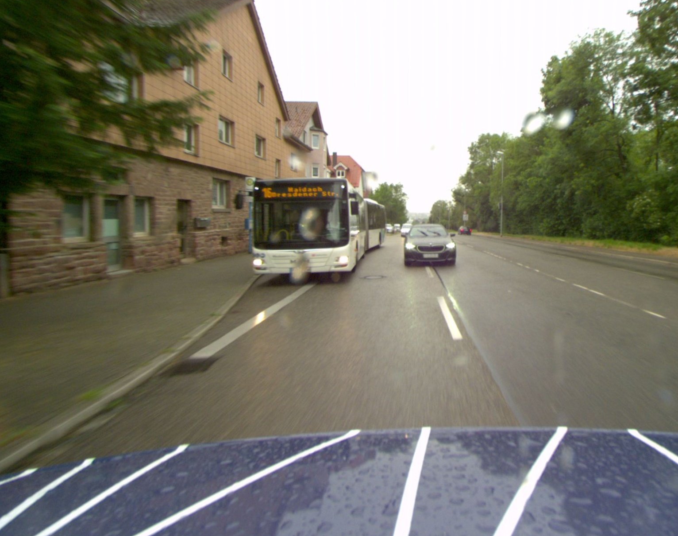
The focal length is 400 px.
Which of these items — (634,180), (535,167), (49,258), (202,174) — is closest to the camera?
(49,258)

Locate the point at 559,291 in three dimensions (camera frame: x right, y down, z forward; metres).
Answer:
(4.93, 0.56, 8.25)

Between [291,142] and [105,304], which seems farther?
[291,142]

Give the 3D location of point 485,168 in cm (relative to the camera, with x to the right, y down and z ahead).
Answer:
(2390, -1604, 6085)

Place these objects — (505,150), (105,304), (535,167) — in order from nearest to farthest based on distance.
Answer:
(105,304) < (535,167) < (505,150)

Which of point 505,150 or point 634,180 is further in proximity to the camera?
point 505,150

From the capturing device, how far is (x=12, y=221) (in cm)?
878

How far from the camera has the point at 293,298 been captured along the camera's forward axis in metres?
10.3

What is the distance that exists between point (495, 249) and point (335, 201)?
14.2m

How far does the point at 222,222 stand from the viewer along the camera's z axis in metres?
18.0

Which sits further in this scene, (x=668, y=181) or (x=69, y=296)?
(x=668, y=181)

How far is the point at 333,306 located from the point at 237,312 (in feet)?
5.99

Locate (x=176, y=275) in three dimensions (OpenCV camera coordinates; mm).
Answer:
(-4587, 156, 13531)

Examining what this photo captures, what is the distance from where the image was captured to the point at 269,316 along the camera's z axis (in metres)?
8.03

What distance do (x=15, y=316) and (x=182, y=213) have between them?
7718mm

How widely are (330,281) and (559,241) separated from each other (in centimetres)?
2567

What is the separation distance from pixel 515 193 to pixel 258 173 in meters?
33.7

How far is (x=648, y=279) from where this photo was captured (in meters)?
9.77

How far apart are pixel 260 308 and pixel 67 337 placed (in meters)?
3.12

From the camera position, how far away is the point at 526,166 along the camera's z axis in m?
42.3

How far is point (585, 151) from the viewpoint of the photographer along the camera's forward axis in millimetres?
24401

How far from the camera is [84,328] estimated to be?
24.3 ft

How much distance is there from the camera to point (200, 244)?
1613 centimetres
